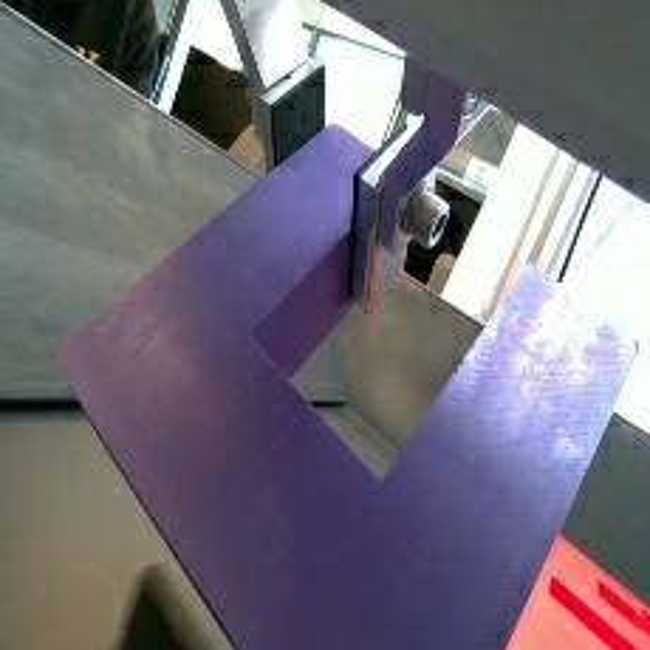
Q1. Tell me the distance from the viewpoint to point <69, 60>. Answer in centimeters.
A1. 32.1 cm

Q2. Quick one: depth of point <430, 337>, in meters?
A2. 0.540 m

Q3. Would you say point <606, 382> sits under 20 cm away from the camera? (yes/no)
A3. Yes

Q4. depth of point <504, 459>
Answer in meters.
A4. 0.090 m

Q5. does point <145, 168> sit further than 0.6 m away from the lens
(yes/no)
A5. No

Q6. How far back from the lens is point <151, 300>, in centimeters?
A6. 10.6 cm

